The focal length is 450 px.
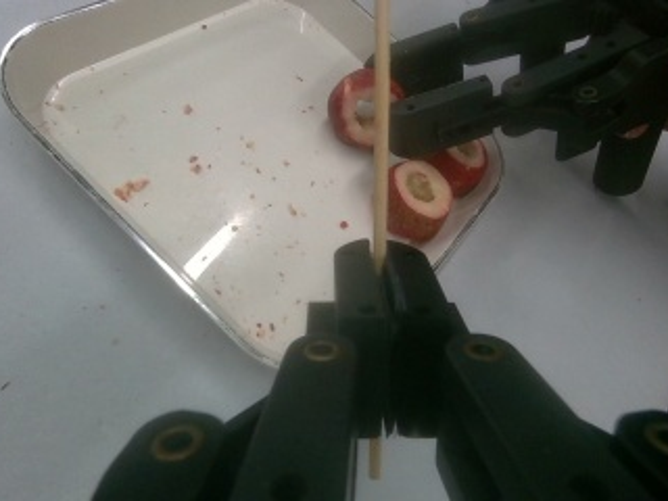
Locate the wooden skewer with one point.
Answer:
[380,126]

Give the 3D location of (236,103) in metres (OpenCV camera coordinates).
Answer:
(-0.039, -0.059, 0.181)

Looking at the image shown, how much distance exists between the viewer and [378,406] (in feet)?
0.25

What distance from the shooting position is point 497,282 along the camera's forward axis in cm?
19.4

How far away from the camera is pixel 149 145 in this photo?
0.16m

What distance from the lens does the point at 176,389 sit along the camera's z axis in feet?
0.43

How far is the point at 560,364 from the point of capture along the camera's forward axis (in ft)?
0.62

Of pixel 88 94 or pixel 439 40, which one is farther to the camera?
pixel 439 40

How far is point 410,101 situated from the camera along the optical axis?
0.542 feet

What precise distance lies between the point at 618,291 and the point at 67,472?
0.772ft

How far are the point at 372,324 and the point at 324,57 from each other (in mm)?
169

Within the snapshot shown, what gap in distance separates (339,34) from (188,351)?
0.16 metres

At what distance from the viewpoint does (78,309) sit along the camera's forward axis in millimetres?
132

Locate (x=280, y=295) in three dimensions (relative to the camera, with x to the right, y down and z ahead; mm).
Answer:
(-18, 15, 154)

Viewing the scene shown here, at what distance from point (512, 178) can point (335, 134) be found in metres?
0.10

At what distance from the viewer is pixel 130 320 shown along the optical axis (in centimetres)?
13.6

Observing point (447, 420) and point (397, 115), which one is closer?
point (447, 420)

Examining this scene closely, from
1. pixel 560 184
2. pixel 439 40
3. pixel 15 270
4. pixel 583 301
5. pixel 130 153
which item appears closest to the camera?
pixel 15 270

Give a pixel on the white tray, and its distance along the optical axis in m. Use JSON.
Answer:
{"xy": [101, 42], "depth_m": 0.164}
